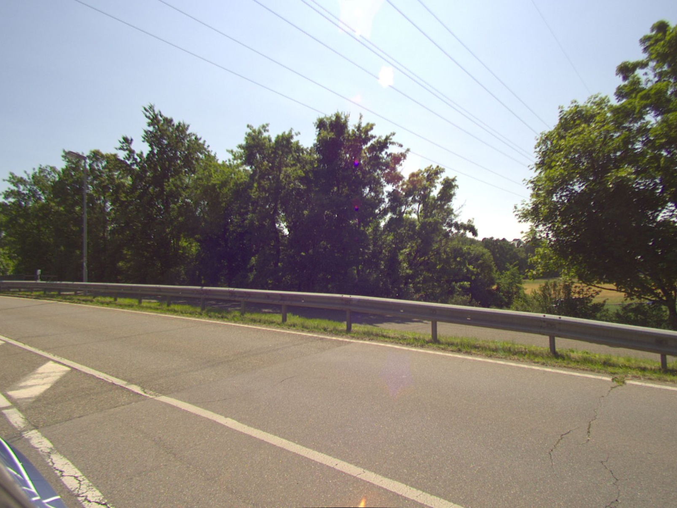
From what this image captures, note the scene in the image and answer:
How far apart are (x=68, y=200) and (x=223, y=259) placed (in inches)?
655

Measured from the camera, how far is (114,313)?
14.4m

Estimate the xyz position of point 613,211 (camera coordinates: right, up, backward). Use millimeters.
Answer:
(7676, 1153, -11542)

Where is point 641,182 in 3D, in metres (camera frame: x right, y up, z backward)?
(7.14, 1.63, -9.71)

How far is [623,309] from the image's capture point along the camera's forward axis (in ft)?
34.9

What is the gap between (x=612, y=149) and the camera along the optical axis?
11485 mm

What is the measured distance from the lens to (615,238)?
11.0m

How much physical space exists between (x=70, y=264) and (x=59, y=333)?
2768 cm

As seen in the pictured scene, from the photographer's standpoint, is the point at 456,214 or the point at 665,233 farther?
the point at 456,214

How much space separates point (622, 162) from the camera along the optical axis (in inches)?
463

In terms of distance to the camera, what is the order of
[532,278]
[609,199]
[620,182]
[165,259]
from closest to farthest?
[620,182], [609,199], [532,278], [165,259]

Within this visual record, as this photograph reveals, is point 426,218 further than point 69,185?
No

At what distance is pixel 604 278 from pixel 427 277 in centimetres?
741

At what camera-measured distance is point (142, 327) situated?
1068 centimetres

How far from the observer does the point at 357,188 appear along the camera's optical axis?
51.5ft

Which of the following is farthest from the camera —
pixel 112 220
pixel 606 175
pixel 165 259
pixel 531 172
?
pixel 112 220

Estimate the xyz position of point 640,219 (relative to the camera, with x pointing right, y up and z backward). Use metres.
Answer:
(8.20, 0.90, -11.21)

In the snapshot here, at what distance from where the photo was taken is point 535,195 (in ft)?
42.1

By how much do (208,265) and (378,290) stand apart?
1248 cm

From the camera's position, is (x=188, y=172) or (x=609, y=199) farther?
(x=188, y=172)

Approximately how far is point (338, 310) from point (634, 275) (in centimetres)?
825

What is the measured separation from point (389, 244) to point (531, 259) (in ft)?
16.7

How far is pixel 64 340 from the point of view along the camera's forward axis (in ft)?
29.4
